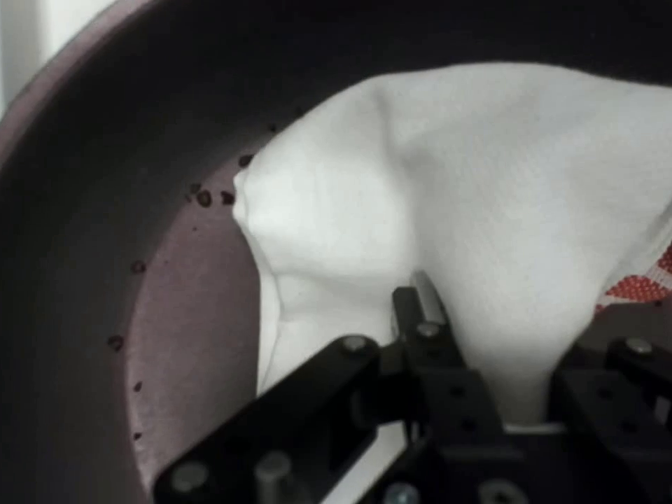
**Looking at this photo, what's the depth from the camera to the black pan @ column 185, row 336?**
Roughly 20.3 cm

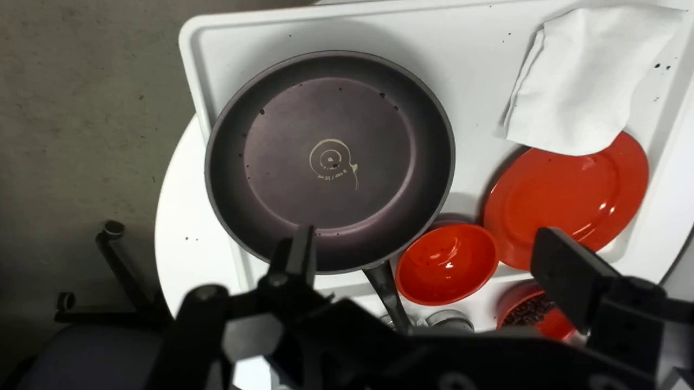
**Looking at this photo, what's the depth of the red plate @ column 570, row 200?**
Roughly 63.8 cm

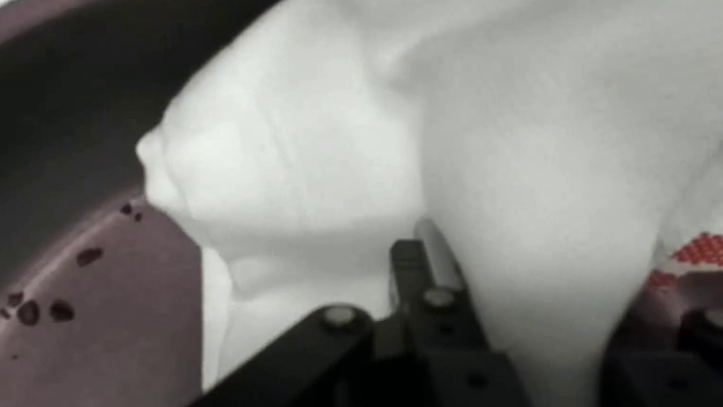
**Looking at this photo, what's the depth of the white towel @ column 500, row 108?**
Roughly 13.7 cm

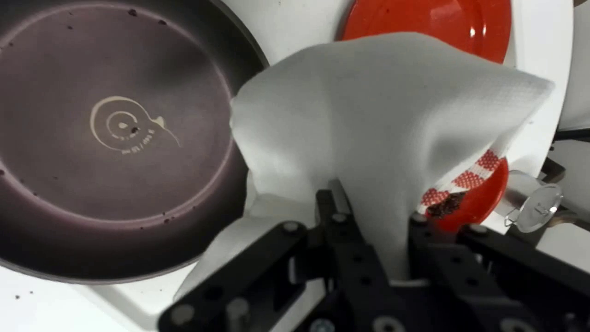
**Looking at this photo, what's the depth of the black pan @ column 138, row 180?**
Roughly 38.0 cm

